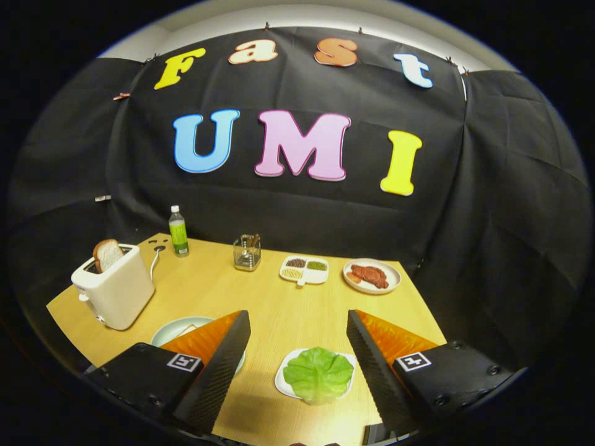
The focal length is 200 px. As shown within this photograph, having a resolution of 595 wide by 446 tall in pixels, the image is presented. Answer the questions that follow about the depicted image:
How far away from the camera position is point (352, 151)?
71.9 centimetres

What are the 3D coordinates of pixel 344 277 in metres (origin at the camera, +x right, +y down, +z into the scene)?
(0.149, 0.198, 0.608)

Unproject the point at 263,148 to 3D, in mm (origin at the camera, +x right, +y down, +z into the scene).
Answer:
(-134, -338, 746)

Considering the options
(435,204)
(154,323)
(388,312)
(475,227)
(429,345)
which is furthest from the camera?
(435,204)

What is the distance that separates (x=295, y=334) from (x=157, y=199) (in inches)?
38.07

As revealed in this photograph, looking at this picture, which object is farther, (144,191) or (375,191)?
(144,191)

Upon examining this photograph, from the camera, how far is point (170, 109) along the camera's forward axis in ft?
2.30

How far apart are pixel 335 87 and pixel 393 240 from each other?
0.80 meters

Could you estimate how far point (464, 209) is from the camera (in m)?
0.67

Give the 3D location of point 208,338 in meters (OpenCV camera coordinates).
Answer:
(-0.053, 0.077, 0.093)

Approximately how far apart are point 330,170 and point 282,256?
1.400 ft

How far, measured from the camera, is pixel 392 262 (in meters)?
0.78

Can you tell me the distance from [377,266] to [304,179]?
46.7 cm

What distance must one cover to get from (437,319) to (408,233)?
21.08 inches

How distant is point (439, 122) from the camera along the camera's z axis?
0.63 metres

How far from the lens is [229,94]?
67.1cm

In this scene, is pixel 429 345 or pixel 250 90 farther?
pixel 250 90

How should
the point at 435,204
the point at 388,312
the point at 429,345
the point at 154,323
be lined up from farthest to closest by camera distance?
the point at 435,204, the point at 388,312, the point at 154,323, the point at 429,345

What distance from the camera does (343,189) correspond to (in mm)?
774

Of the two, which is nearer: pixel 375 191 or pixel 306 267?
pixel 306 267

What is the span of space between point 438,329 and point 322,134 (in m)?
0.83

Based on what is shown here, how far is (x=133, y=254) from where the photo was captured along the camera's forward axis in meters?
0.38

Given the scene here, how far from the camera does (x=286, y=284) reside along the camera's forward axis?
59.7 centimetres
